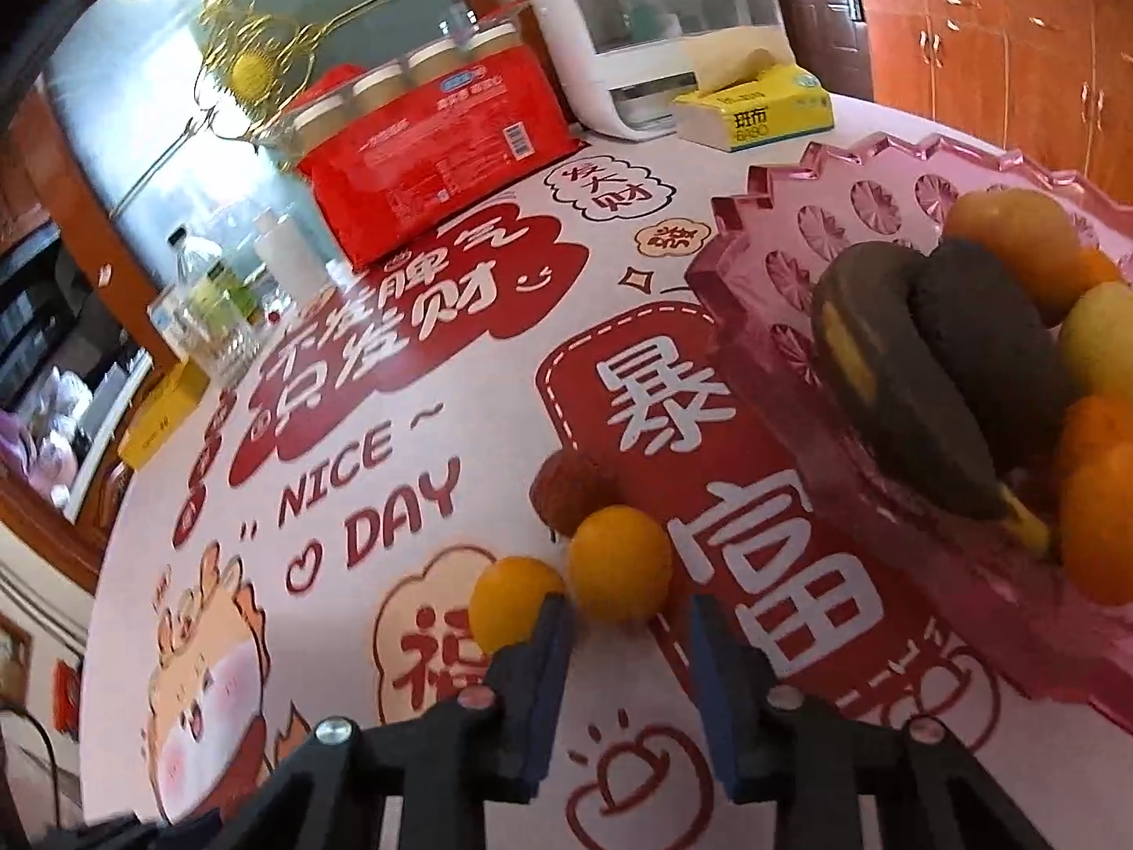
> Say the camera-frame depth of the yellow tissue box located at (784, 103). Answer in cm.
32.3 cm.
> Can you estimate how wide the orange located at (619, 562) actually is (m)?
0.030 m.
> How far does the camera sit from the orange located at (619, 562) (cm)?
13.2 cm.
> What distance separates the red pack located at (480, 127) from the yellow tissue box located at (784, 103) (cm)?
30.3 cm.
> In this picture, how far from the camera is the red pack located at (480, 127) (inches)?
14.9 in.
